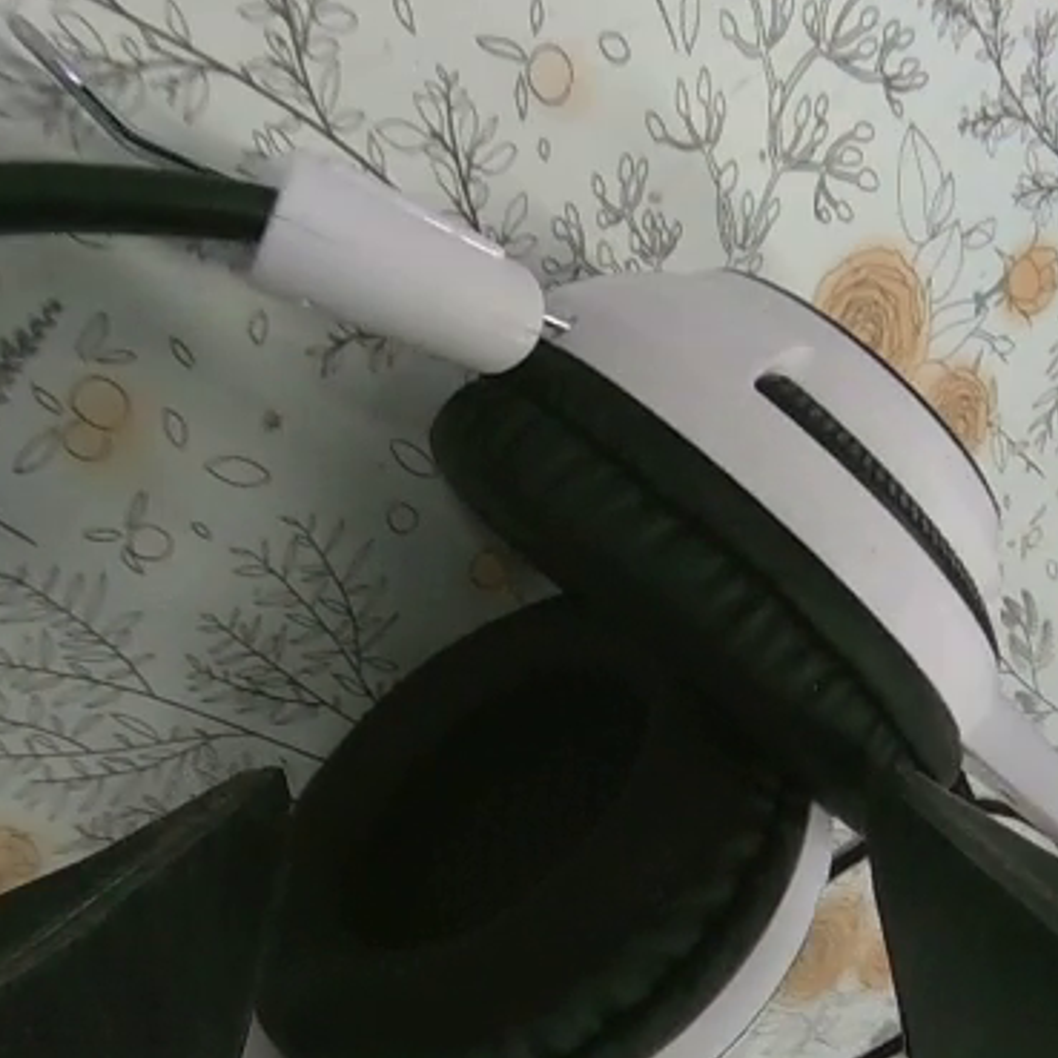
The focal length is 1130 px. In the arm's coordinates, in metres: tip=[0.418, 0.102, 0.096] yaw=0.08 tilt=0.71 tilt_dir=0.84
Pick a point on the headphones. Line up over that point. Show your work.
Headphones: pixel (517, 941)
Where the gripper would land: (354, 604)
Offset right in the image ≈ -0.009 m, ignoring height (the point only appears right of the landing spot because of the viewpoint)
Offset up in the image ≈ -0.021 m
Image right, in the arm's axes = (cos(yaw), sin(yaw)) = (cos(0.08), sin(0.08)) = (0.997, 0.080)
Image up, in the arm's axes = (-sin(yaw), cos(yaw)) = (-0.080, 0.997)
Move = offset right * image right + offset up * image up = -0.009 * (0.997, 0.080) + (-0.021) * (-0.080, 0.997) = (-0.007, -0.022) m
Goal = tip + move = (0.418, 0.102) + (-0.007, -0.022) = (0.411, 0.080) m
Length of the move = sqrt((-0.007)^2 + (-0.022)^2) = 0.023 m
Lined up already (within 0.02 m)? 0.023 >= 0.02, so no
